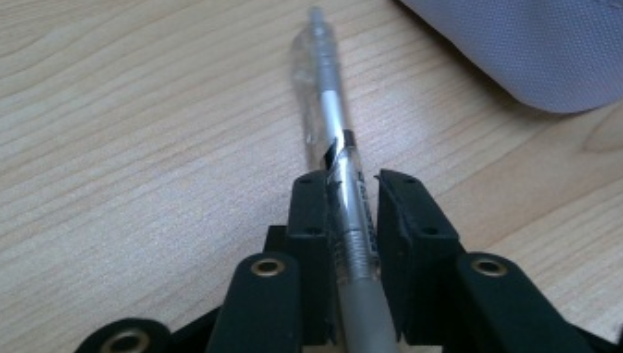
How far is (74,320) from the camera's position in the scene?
0.343 ft

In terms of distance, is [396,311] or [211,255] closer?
[396,311]

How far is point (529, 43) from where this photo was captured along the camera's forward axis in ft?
0.354

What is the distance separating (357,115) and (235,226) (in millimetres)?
52

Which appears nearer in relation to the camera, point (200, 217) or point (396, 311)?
point (396, 311)

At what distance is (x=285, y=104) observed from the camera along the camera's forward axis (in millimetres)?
133

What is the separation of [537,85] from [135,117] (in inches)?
4.83

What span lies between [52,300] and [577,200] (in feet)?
0.494

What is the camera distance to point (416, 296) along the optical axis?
2.91 inches

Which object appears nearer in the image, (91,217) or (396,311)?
(396,311)

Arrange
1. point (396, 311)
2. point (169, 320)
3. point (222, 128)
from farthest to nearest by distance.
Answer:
point (222, 128) > point (169, 320) > point (396, 311)

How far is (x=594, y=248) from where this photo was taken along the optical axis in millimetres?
111

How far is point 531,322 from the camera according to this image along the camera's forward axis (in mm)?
55

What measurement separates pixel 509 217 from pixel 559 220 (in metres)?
0.014

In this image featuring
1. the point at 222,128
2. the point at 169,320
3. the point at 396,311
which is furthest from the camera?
the point at 222,128

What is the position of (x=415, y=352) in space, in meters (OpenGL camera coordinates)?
(0.022, -0.038, -0.086)

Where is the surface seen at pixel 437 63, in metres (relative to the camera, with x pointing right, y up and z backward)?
(0.044, 0.039, -0.139)

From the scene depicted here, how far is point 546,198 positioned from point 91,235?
133 millimetres

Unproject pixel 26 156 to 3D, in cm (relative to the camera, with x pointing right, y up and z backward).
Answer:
(-9.0, 0.6, -12.6)

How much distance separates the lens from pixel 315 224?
0.076 meters

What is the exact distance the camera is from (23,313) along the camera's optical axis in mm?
105

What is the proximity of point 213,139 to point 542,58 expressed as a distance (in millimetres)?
98

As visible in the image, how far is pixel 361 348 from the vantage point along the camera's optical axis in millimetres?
83
